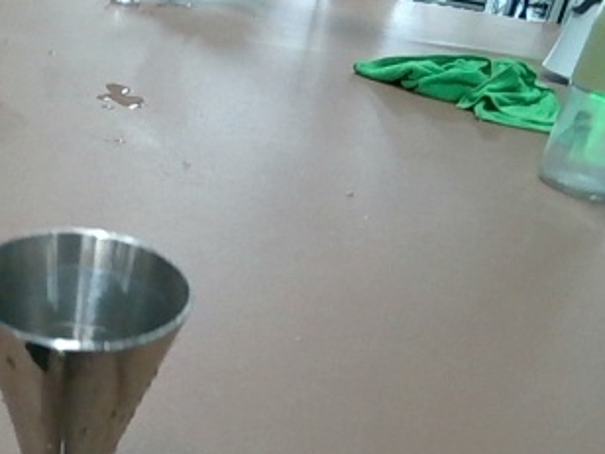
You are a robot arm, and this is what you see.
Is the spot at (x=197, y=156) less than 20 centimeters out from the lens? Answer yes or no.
No.
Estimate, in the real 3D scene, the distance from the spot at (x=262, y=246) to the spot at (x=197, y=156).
That's roughly 14.7 centimeters.
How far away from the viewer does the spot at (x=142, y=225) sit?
Around 45.4 centimeters.
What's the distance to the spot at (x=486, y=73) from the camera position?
Roughly 94.5 centimeters.
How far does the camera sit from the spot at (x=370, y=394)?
I'd say 34.9 centimeters.
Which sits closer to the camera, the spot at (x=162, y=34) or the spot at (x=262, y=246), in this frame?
The spot at (x=262, y=246) sits closer.
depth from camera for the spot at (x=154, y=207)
Approximately 48.2 centimeters.
